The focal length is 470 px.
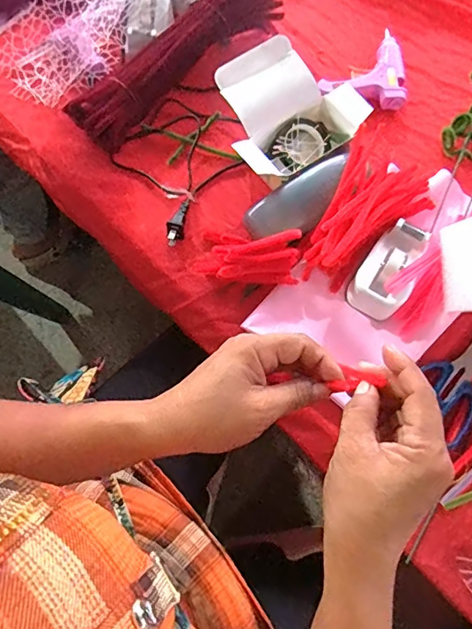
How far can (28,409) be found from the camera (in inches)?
13.15

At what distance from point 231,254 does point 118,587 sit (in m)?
0.332

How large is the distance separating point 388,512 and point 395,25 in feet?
2.075

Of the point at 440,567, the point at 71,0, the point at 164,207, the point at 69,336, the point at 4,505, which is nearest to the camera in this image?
the point at 4,505

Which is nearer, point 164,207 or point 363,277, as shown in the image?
point 363,277

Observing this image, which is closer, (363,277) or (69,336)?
(363,277)

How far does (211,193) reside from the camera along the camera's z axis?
1.803 feet

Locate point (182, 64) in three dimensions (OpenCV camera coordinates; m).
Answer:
(-0.066, -0.306, 0.579)

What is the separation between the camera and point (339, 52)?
62.6 centimetres

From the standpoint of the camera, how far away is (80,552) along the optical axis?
21.8 centimetres

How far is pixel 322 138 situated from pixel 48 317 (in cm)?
74.0

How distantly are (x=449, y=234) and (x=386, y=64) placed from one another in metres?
0.250

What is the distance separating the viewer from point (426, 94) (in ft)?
1.939

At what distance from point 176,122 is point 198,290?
0.215 m

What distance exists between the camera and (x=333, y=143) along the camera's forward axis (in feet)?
1.759

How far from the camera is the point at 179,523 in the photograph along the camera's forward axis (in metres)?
0.412

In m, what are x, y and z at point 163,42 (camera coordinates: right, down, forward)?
(-0.087, -0.323, 0.564)

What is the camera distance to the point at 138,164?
1.835ft

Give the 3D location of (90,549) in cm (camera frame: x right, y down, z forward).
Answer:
(-6.9, 11.1, 22.4)

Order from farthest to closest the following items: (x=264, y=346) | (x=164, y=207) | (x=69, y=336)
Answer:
(x=69, y=336)
(x=164, y=207)
(x=264, y=346)

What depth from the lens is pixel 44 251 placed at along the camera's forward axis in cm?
106.4

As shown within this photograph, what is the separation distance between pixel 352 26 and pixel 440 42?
0.389ft

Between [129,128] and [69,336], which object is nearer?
[129,128]
